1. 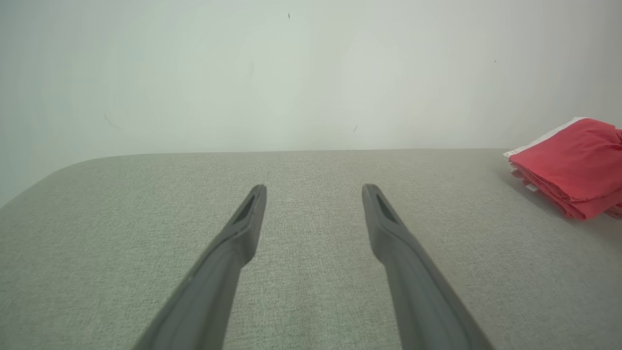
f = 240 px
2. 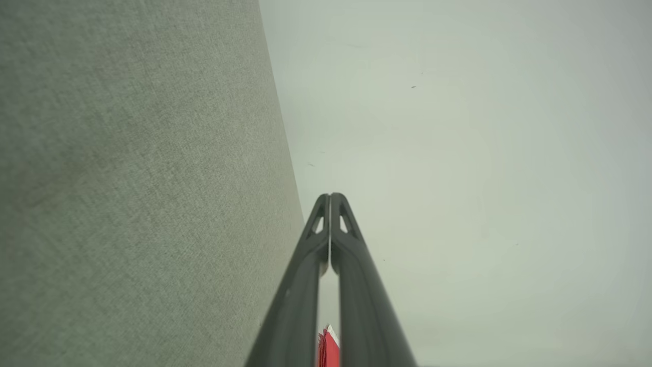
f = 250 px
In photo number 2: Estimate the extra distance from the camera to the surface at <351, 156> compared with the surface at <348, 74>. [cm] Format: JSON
{"value_cm": 10.2}
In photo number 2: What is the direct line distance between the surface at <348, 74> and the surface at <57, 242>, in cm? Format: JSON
{"value_cm": 52.4}
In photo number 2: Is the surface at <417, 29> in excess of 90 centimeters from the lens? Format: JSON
{"value": false}
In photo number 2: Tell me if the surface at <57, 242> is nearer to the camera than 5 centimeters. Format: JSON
{"value": false}
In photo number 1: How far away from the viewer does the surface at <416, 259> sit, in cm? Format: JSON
{"value_cm": 7.0}
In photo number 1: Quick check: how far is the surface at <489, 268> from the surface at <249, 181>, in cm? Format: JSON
{"value_cm": 31.4}
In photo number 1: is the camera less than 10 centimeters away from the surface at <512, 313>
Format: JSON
{"value": false}
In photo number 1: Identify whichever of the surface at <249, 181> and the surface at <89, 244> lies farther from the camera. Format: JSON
{"value": "surface at <249, 181>"}
